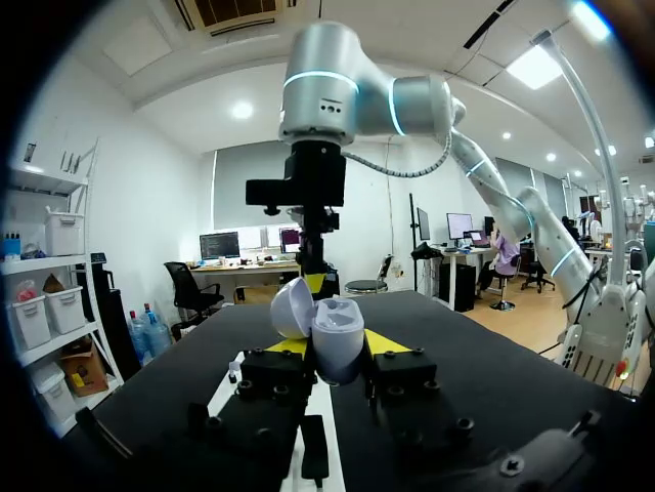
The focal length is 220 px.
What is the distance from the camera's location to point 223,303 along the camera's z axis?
8.271 ft

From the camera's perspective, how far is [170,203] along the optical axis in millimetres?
2070

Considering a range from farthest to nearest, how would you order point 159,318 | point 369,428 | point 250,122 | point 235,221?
point 235,221, point 250,122, point 159,318, point 369,428

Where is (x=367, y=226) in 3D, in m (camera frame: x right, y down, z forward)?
(0.414, -0.330, 2.924)

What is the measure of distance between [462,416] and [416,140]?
11.088 ft

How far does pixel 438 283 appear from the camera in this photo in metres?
2.64

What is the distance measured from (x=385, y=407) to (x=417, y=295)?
0.66 meters

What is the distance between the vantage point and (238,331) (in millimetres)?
450

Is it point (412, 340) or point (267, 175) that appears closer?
point (412, 340)

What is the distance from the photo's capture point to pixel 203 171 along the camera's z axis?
272.4 centimetres

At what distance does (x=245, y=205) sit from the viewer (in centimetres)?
279.2

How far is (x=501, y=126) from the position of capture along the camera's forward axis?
1988 mm

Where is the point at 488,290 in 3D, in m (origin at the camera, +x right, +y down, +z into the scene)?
(2.214, 0.592, 2.562)

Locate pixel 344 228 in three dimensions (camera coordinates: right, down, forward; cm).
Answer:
(9.0, -29.7, 290.0)

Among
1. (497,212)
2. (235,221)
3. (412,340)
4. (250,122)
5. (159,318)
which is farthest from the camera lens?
(235,221)

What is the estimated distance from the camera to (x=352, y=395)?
0.23 m

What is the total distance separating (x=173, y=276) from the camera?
174.1cm

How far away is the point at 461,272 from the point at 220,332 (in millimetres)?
2450

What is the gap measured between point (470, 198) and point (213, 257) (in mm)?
3895

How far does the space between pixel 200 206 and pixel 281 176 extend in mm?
1346

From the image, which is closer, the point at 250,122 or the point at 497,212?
the point at 497,212

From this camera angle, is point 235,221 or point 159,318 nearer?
point 159,318

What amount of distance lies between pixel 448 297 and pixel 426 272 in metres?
0.51
